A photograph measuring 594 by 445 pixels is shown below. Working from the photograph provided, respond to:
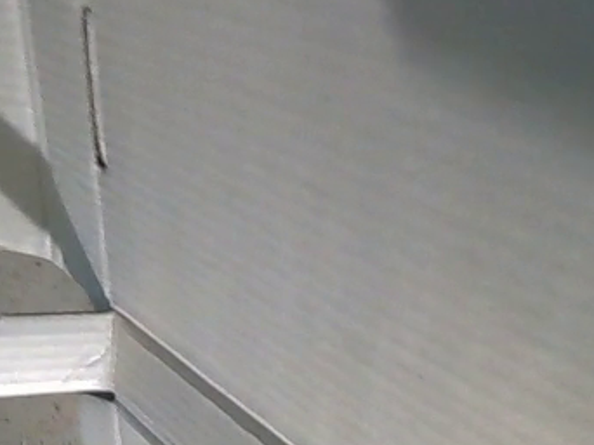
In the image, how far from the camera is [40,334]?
202 millimetres

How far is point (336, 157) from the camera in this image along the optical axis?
0.121m

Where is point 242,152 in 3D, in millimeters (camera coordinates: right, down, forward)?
(-11, -14, 141)

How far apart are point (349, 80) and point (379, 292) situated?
3.7cm

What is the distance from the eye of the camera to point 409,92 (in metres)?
0.106

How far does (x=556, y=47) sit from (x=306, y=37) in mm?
46

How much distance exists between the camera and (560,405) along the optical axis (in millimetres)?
99

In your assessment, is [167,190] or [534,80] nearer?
[534,80]

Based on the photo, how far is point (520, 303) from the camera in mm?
100

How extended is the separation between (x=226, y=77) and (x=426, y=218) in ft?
0.174

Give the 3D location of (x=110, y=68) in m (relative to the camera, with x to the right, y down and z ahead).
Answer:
(-0.045, -0.037, 0.171)

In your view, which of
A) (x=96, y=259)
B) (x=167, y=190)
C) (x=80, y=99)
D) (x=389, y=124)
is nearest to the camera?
(x=389, y=124)

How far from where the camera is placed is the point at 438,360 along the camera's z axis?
115 mm

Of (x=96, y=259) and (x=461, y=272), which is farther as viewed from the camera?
(x=96, y=259)

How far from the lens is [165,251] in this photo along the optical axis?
175 mm

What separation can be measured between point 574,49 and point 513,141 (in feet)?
0.048

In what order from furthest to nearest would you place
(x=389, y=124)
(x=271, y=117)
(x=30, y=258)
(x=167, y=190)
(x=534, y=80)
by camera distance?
(x=30, y=258) → (x=167, y=190) → (x=271, y=117) → (x=389, y=124) → (x=534, y=80)

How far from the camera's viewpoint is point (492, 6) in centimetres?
9.2

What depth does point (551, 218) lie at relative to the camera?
3.66 inches

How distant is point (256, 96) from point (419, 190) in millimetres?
41

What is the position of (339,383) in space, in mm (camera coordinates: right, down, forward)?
(9, 33, 137)
